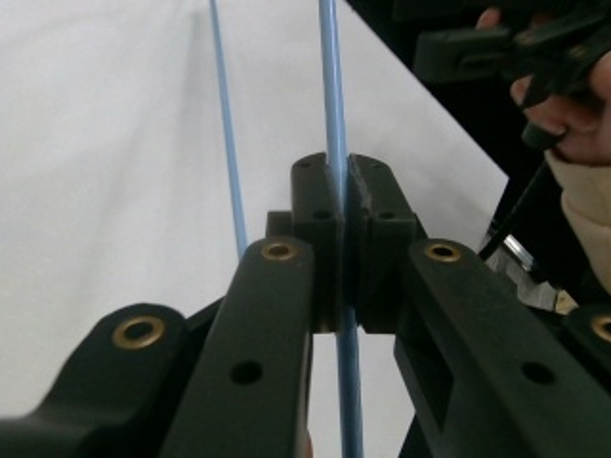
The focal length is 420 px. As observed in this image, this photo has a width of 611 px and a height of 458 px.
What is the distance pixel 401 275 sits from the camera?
8.9 cm

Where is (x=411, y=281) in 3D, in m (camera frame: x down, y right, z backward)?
(0.010, 0.020, -0.078)

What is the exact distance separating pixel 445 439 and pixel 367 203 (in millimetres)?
49

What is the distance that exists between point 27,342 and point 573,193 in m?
0.335

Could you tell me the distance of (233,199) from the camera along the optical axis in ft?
0.821

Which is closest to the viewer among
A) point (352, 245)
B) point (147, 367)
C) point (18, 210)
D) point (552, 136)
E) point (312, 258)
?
point (147, 367)

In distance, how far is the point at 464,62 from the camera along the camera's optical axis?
0.195 m

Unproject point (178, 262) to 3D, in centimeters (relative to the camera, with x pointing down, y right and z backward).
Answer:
(1.7, -6.5, -21.5)

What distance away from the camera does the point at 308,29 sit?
375 millimetres

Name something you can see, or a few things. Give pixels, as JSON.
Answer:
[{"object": "blue wire", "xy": [335, 115]}]

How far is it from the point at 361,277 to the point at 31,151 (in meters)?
0.186

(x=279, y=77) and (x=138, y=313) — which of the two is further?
(x=279, y=77)

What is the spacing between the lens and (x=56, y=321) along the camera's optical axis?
0.572 feet

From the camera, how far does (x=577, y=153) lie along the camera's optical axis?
0.274 m

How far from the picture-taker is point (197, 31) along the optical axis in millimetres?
297

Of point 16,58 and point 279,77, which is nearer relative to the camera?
point 16,58

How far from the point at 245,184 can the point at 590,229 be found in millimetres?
252

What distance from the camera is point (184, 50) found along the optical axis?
28.1 cm
